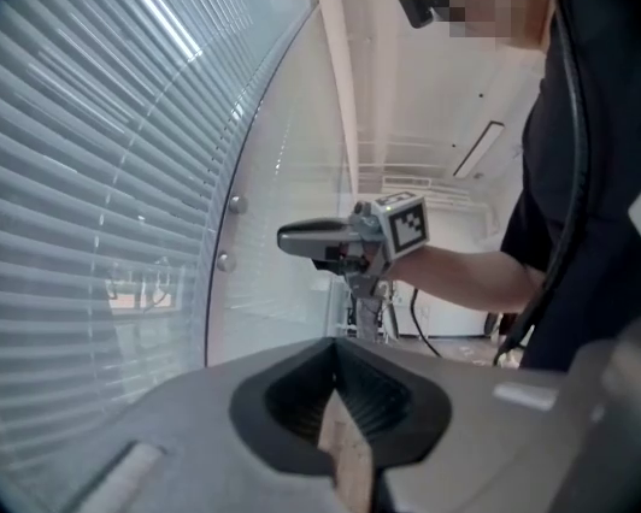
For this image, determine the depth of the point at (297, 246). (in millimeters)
221 mm
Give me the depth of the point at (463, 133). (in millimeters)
1995 mm
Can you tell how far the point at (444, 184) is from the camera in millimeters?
3030 mm
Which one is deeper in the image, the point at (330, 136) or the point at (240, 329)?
the point at (330, 136)
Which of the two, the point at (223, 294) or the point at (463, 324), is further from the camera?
the point at (463, 324)
